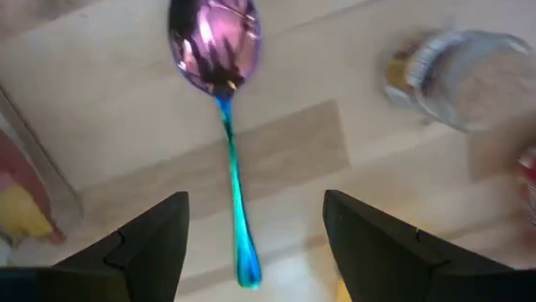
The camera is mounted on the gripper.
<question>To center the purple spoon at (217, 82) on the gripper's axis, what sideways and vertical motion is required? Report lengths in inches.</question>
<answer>Left by 0.7 in; up by 1.4 in.</answer>
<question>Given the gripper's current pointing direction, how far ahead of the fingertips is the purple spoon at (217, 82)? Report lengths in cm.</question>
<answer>Roughly 5.3 cm.</answer>
